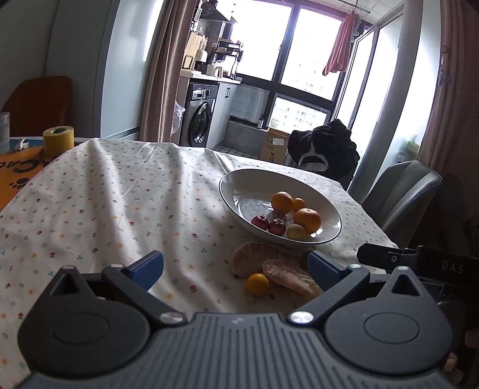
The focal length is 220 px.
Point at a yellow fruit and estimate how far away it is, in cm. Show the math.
Pixel: (257, 282)
Opposite edges: (249, 293), (266, 276)
Apparent size = √((266 − 249)² + (293 − 276)²) = 24 px
Physical size ≈ 2.5 cm
Depth = focal length × physical size ÷ apparent size = 220 × 2.5 ÷ 24 = 22.9 cm
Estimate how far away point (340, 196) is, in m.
0.519
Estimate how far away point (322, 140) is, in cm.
118.1
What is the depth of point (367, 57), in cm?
145.6
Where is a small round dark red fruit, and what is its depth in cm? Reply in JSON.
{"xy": [277, 226], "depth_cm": 30.7}
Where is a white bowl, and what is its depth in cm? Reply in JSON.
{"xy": [247, 191], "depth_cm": 38.6}
